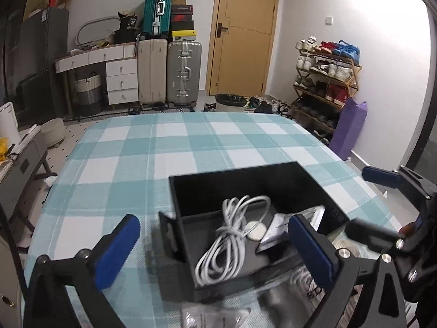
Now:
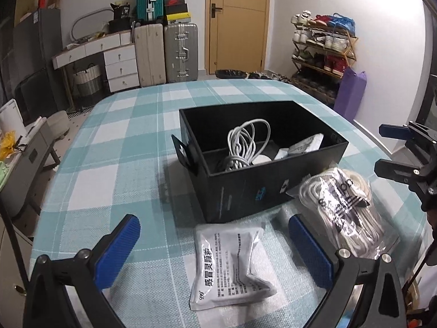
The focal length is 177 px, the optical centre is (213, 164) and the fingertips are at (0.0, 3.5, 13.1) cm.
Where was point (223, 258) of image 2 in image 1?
out of view
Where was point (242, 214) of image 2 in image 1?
[229, 292]
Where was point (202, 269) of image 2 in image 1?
out of view
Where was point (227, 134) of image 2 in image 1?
[221, 203]
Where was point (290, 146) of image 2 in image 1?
[287, 214]
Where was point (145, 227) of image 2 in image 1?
[133, 295]
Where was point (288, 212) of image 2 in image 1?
[275, 296]
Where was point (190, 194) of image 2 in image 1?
[177, 265]
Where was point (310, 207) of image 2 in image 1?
[298, 296]
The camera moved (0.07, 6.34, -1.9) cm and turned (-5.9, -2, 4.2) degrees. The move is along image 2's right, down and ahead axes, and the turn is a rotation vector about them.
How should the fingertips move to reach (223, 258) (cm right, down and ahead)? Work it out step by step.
In image 1: out of view, so can't triangulate
Estimated depth: about 13.8 cm
Right of the camera: about 0.8 cm
Down from the camera: about 8.1 cm
Offset = (right, down, depth) - fingertips = (0.8, 8.1, 13.8) - (0.0, 3.5, 13.1) = (0.8, 4.6, 0.7) cm
Between the fingers? no
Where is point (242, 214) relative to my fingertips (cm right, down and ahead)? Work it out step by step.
In image 1: (229, 292)
Lens distortion: too large to triangulate
Estimated depth: about 17.3 cm
Right of the camera: about 2.9 cm
Down from the camera: about 5.1 cm
Offset = (right, down, depth) - fingertips = (2.9, 5.1, 17.3) - (0.0, 3.5, 13.1) = (2.9, 1.6, 4.2) cm
Between the fingers? no
